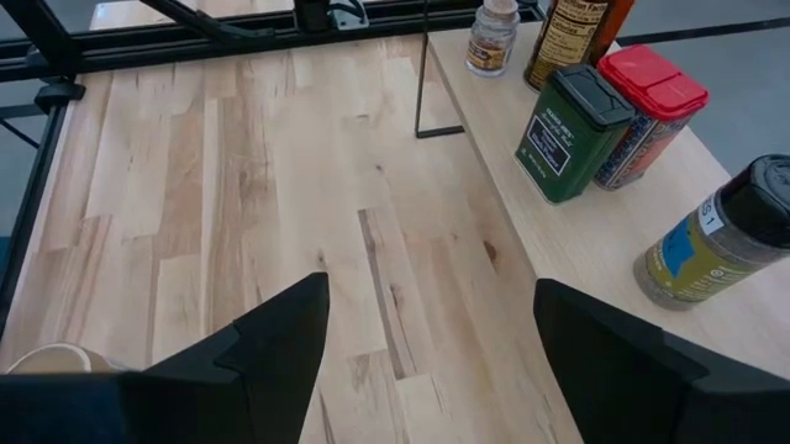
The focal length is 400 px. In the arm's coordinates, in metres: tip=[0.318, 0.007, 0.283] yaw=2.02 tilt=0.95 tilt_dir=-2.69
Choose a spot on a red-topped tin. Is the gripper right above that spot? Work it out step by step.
Red-topped tin: pixel (662, 91)
Going straight down, the gripper lands at: (410, 429)
Gap right in the image ≈ 0.161 m
Gap up in the image ≈ 0.170 m
Image right, in the arm's axes = (cos(yaw), sin(yaw)) = (cos(2.02), sin(2.02)) = (-0.434, 0.901)
Image up, in the arm's axes = (-sin(yaw), cos(yaw)) = (-0.901, -0.434)
Move = gap right × image right + gap up × image up = 0.161 × (-0.434, 0.901) + 0.170 × (-0.901, -0.434) = (-0.223, 0.071) m
New position = tip + move = (0.318, 0.007) + (-0.223, 0.071) = (0.095, 0.078) m
Length of the move = √((-0.223)² + 0.071²) = 0.234 m
Lined up (within 0.02 m)? 0.234 ≥ 0.02, so no
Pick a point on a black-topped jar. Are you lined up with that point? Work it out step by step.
Black-topped jar: pixel (728, 241)
Going straight down, the gripper lands at: (410, 429)
Gap right in the image ≈ 0.161 m
Gap up in the image ≈ 0.063 m
Image right, in the arm's axes = (cos(yaw), sin(yaw)) = (cos(2.02), sin(2.02)) = (-0.434, 0.901)
Image up, in the arm's axes = (-sin(yaw), cos(yaw)) = (-0.901, -0.434)
Move = gap right × image right + gap up × image up = 0.161 × (-0.434, 0.901) + 0.063 × (-0.901, -0.434) = (-0.127, 0.118) m
New position = tip + move = (0.318, 0.007) + (-0.127, 0.118) = (0.191, 0.125) m
Length of the move = √((-0.127)² + 0.118²) = 0.173 m
Lined up (within 0.02 m)? 0.173 ≥ 0.02, so no
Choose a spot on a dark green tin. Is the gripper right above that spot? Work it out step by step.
Dark green tin: pixel (583, 115)
Going straight down, the gripper lands at: (410, 429)
Gap right in the image ≈ 0.104 m
Gap up in the image ≈ 0.150 m
Image right, in the arm's axes = (cos(yaw), sin(yaw)) = (cos(2.02), sin(2.02)) = (-0.434, 0.901)
Image up, in the arm's axes = (-sin(yaw), cos(yaw)) = (-0.901, -0.434)
Move = gap right × image right + gap up × image up = 0.104 × (-0.434, 0.901) + 0.150 × (-0.901, -0.434) = (-0.180, 0.029) m
New position = tip + move = (0.318, 0.007) + (-0.180, 0.029) = (0.138, 0.036) m
Length of the move = √((-0.180)² + 0.029²) = 0.182 m
Lined up (within 0.02 m)? 0.182 ≥ 0.02, so no
